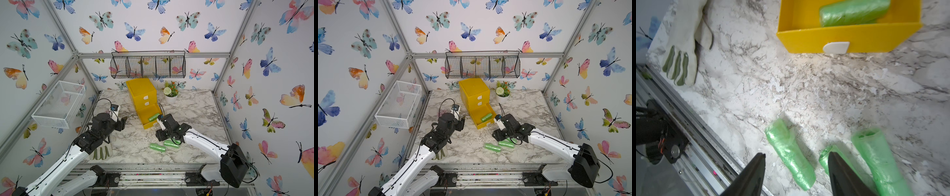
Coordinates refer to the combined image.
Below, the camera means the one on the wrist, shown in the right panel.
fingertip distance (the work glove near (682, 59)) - 409 millimeters.
